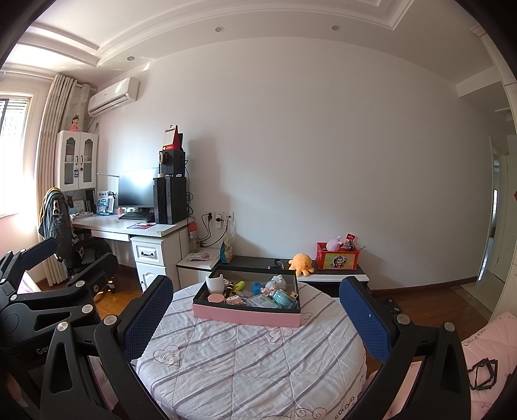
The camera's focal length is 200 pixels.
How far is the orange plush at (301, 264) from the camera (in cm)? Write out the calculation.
Real size ≈ 18.1 cm
Endpoints: (293, 256), (310, 274)
Size in pixels = √((310 - 293)² + (274 - 256)²) = 25 px
Distance = focal length × real size / size in pixels = 200 × 18.1 / 25 = 144.8 cm
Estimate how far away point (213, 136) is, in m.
1.62
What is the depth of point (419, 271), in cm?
154.3
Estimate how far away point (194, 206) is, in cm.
174.6
